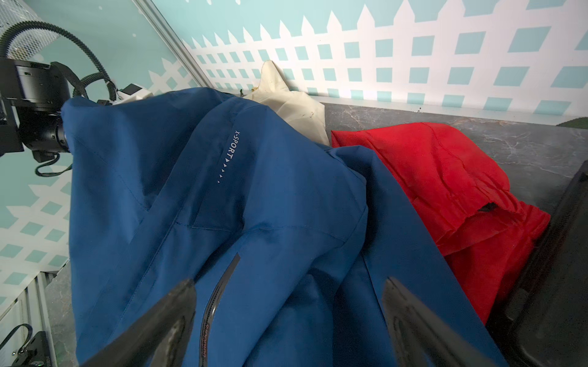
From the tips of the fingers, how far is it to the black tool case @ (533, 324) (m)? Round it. 0.22 m
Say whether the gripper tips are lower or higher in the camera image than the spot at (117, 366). higher
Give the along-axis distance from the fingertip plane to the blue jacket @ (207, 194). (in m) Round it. 0.13 m
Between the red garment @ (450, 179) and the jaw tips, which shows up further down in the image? the jaw tips
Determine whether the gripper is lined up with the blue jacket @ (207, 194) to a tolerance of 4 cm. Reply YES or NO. NO
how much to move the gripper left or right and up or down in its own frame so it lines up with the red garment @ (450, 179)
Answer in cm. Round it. 19 cm to the right / 2 cm down
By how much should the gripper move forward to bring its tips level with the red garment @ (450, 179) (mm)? 153 mm
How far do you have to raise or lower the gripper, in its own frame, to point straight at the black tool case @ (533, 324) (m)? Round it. 0.09 m down
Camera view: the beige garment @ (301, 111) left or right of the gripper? right
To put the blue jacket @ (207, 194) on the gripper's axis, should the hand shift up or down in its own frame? down
